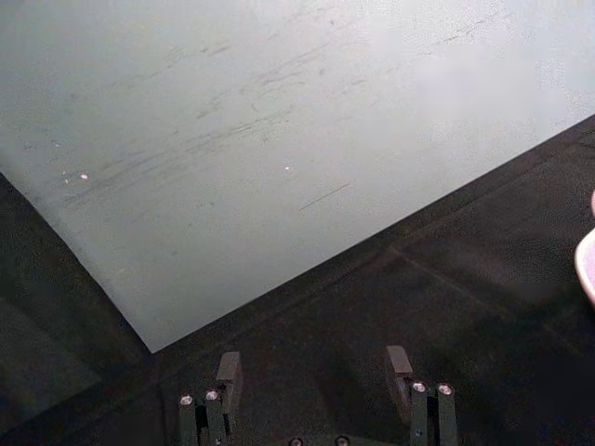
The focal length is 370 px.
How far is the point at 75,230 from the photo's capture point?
628mm

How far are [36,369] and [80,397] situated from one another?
0.217m

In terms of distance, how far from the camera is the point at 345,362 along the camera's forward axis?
12.26 inches

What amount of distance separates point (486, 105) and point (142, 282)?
32.79 inches

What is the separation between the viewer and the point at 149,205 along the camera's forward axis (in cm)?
65.5

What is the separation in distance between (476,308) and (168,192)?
53.3 cm

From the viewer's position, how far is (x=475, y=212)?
0.424 meters

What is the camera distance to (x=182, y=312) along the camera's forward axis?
74.1 cm

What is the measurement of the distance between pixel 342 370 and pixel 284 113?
1.642 feet

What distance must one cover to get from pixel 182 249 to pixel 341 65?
463 millimetres

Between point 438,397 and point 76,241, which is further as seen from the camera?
point 76,241

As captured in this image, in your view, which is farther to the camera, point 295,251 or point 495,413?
point 295,251

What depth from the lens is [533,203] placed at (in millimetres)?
403

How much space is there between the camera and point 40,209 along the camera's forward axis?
600 millimetres

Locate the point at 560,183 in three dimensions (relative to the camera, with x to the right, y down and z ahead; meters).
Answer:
(0.301, -0.039, 0.418)

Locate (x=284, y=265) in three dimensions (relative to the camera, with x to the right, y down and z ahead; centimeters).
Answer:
(-3.2, 10.2, 78.7)

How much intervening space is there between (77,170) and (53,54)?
0.578ft

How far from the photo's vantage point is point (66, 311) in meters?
0.589

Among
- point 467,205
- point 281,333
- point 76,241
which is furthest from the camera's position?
point 76,241

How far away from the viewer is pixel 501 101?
2.767ft

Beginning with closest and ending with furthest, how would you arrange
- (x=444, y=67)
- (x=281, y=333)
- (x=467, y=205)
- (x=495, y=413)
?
(x=495, y=413) → (x=281, y=333) → (x=467, y=205) → (x=444, y=67)

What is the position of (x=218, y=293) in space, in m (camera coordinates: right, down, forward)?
(-0.167, 0.156, 0.754)

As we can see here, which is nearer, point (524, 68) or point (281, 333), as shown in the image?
point (281, 333)
